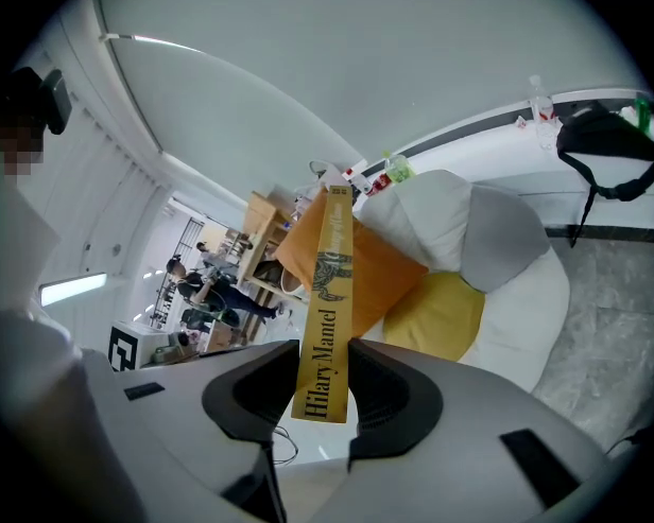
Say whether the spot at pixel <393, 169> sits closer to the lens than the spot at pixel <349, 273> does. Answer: No.
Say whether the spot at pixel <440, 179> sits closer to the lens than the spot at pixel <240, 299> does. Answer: Yes.
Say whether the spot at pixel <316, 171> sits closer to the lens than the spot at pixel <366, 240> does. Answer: No.
